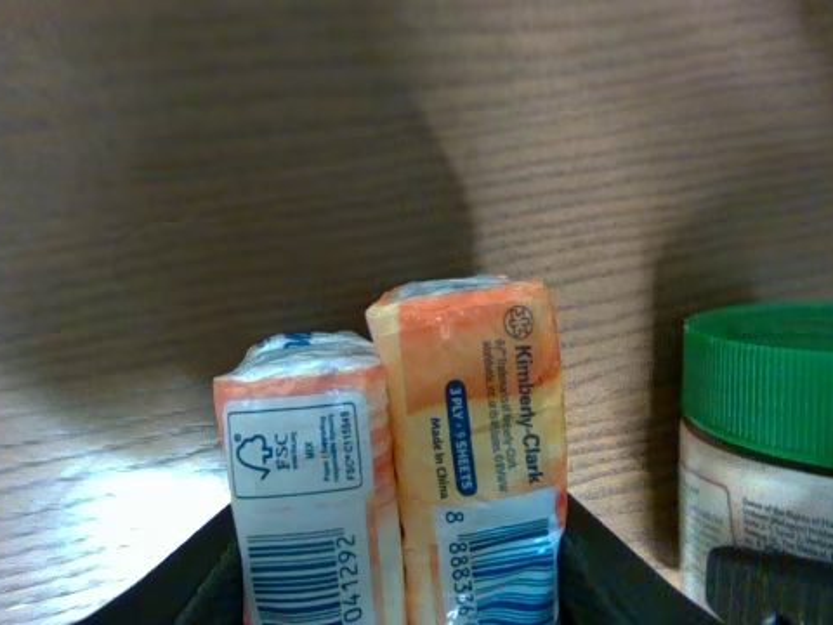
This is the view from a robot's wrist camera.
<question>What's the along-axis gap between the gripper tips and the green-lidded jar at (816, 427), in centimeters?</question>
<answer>1.3cm</answer>
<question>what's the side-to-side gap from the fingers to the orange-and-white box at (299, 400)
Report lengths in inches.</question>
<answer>Left 0.4in</answer>
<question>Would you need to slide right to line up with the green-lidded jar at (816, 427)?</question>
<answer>Yes</answer>
